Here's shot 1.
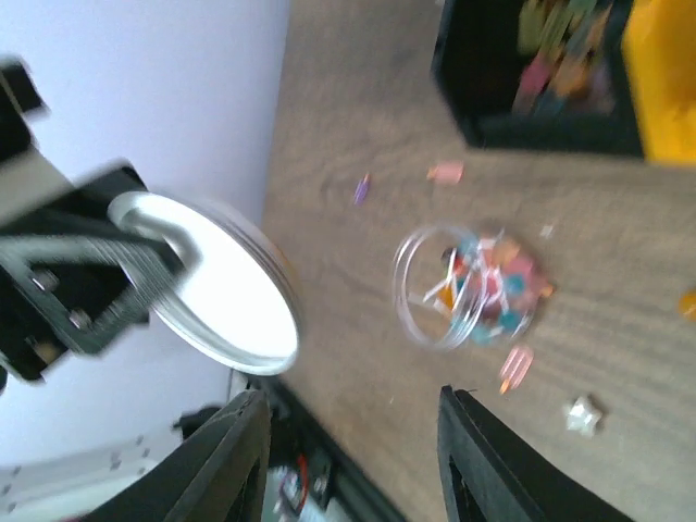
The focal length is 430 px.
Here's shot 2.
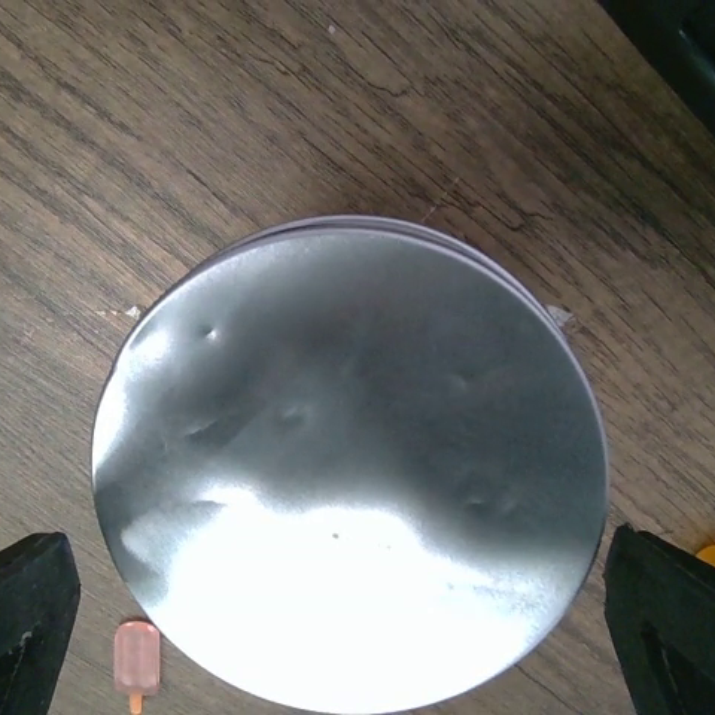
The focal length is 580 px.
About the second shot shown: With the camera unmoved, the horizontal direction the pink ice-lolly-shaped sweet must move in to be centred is right.
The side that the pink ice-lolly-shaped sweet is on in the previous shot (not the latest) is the right.
